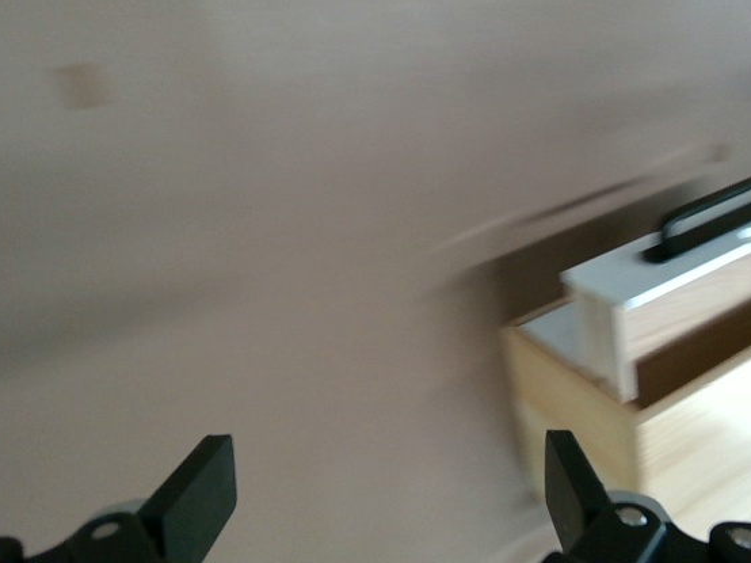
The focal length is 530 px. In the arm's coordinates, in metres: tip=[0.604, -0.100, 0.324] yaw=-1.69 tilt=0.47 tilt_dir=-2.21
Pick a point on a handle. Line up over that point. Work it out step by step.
Handle: pixel (673, 244)
Where the gripper would land: (258, 209)
Error right in the picture ≈ 0.323 m
Error up in the picture ≈ -0.035 m
Picture right, in the arm's axes = (cos(yaw), sin(yaw)) = (cos(-1.69), sin(-1.69)) = (-0.119, -0.993)
Picture up, in the arm's axes = (-sin(yaw), cos(yaw)) = (0.993, -0.119)
Move = error right × picture right + error up × picture up = 0.323 × (-0.119, -0.993) + (-0.035) × (0.993, -0.119) = (-0.073, -0.317) m
Target = tip + move = (0.604, -0.100) + (-0.073, -0.317) = (0.531, -0.417) m
Distance to move = √((-0.073)² + (-0.317)²) = 0.325 m
Lined up already (within 0.02 m)? 0.325 ≥ 0.02, so no
